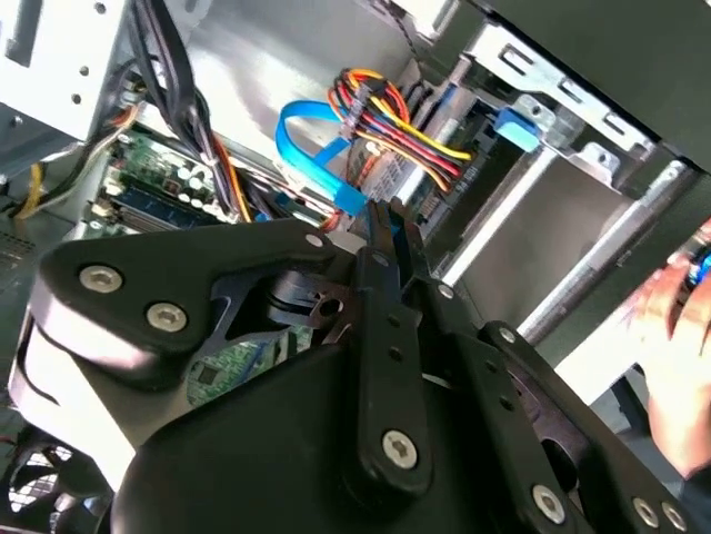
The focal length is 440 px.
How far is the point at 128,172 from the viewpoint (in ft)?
1.004

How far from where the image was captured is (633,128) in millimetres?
155

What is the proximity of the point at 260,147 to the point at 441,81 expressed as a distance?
0.202 metres

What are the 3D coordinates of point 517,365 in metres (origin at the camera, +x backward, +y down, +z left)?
(-0.111, 0.026, -0.041)

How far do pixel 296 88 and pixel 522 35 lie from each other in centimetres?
19.4

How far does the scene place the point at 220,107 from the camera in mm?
304

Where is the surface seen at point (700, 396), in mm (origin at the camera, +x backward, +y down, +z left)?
(-407, 124, -324)

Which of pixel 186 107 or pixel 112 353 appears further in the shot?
pixel 186 107

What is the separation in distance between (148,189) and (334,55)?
0.158 m

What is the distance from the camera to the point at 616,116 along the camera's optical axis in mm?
152

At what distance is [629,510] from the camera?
0.079 m

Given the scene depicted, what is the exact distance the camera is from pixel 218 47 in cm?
28.6

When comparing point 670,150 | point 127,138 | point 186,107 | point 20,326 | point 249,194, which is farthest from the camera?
point 20,326

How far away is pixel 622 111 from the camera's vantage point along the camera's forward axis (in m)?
0.152

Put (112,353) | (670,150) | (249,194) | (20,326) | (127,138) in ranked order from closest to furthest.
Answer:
(112,353) → (670,150) → (249,194) → (127,138) → (20,326)

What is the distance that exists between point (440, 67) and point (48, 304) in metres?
0.127

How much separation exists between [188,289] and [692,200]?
18.3 cm

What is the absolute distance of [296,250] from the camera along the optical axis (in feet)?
0.354

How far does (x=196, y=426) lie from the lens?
65mm

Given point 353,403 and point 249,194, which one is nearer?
point 353,403

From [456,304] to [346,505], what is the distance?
73mm

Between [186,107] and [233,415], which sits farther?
[186,107]

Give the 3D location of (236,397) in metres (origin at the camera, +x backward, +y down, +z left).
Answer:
(-0.072, 0.022, 0.020)
